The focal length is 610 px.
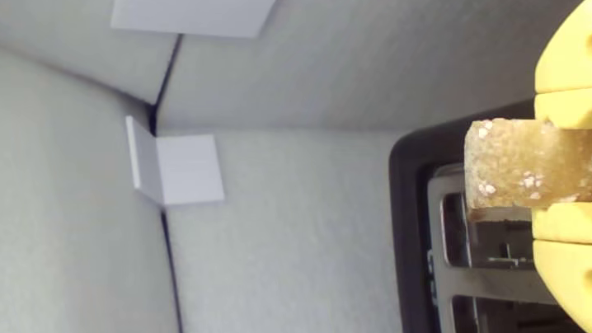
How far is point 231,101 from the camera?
626 mm

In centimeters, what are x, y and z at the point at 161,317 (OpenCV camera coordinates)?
(-11.2, 12.7, 50.5)

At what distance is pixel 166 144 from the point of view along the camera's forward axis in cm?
61.9

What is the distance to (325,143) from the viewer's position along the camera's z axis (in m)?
0.705

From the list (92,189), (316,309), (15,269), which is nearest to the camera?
(15,269)

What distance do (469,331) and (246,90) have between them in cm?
29.5

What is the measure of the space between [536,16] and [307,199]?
27.6 cm

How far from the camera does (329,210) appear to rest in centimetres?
66.3

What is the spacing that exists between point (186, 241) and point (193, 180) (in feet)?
0.221

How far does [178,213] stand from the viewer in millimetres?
591

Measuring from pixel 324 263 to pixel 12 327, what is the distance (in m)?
0.338

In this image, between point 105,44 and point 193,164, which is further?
point 193,164

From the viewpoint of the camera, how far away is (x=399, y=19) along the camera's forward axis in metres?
0.576

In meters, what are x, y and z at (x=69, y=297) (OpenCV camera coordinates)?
(-0.155, 0.090, 0.407)

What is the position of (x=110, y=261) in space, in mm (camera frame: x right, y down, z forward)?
(-143, 75, 465)

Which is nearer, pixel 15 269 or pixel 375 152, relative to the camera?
pixel 15 269

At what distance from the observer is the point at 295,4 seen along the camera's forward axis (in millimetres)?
522

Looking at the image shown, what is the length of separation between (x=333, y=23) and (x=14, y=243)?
0.331 m

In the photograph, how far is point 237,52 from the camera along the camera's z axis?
0.560 m

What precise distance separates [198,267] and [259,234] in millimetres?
75

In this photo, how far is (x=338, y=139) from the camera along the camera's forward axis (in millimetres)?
716

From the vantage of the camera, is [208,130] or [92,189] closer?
[92,189]

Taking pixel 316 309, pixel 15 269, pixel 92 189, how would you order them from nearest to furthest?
pixel 15 269 < pixel 92 189 < pixel 316 309
